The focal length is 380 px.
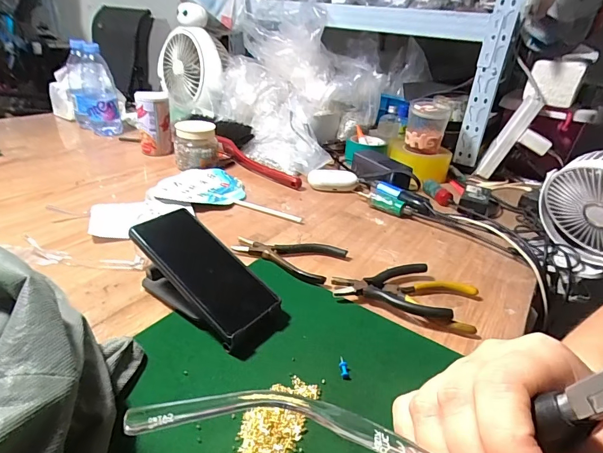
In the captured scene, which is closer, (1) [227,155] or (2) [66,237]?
(2) [66,237]

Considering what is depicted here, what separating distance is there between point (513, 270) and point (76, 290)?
550 millimetres

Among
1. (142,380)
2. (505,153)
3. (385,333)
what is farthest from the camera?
(505,153)

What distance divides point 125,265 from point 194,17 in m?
0.78

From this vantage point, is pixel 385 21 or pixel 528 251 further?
pixel 385 21

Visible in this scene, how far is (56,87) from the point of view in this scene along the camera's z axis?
0.97 metres

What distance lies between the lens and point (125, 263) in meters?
0.46

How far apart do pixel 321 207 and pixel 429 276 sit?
0.763ft

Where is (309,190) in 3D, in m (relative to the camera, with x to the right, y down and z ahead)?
(0.015, -0.066, 0.705)

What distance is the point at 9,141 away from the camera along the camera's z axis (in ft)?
2.67

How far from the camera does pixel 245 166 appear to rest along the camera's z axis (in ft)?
2.54

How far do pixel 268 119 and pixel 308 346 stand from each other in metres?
0.58

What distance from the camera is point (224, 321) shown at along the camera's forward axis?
0.36 m

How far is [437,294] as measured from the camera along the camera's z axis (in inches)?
18.09

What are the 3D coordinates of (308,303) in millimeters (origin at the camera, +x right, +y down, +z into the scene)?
(8, 87, 430)

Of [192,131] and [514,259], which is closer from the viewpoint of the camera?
[514,259]

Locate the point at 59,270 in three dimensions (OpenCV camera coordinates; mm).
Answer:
(-280, 51, 442)

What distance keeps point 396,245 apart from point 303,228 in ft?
0.45

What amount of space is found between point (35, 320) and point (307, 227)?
392 mm

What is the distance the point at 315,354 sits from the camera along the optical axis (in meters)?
0.36

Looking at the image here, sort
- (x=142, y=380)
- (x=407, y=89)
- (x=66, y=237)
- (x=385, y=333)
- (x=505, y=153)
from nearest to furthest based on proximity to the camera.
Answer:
(x=142, y=380) < (x=385, y=333) < (x=66, y=237) < (x=505, y=153) < (x=407, y=89)

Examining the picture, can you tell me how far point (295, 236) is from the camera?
553mm

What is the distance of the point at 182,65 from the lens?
1.00 m
